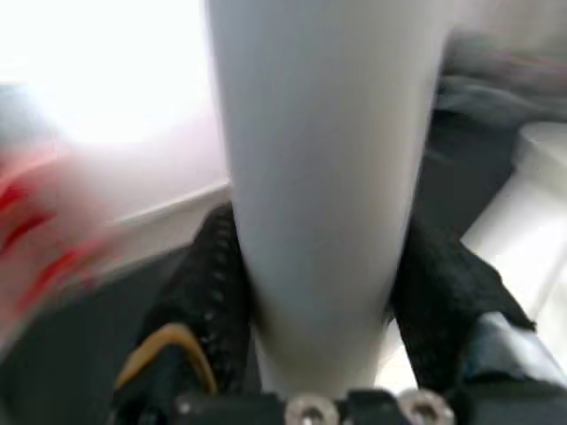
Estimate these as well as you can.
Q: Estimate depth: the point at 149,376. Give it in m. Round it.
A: around 0.06 metres
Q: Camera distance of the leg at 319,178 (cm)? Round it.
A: around 6 centimetres
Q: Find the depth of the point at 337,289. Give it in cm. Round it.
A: around 7 centimetres
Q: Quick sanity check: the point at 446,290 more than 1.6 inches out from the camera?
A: yep
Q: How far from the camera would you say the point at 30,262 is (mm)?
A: around 816 millimetres
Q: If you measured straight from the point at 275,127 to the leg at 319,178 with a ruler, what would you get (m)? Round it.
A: around 0.01 metres
